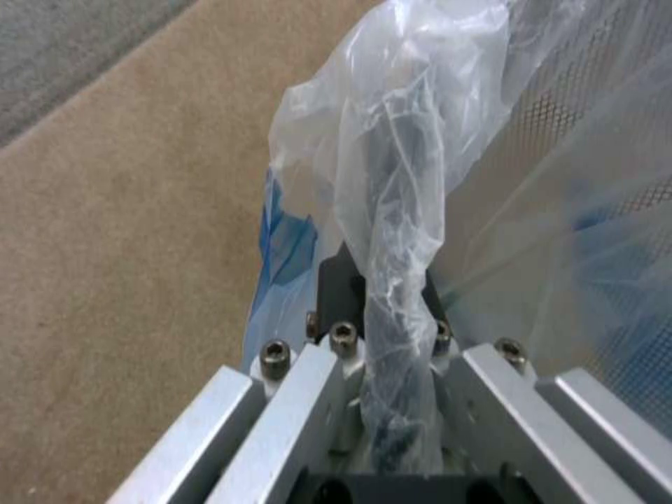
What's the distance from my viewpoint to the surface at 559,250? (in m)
0.192
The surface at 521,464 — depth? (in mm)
70
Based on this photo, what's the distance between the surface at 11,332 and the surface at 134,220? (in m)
0.135
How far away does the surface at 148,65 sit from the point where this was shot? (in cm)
45.3
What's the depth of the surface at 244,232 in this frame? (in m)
0.406
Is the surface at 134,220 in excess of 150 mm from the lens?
Yes.
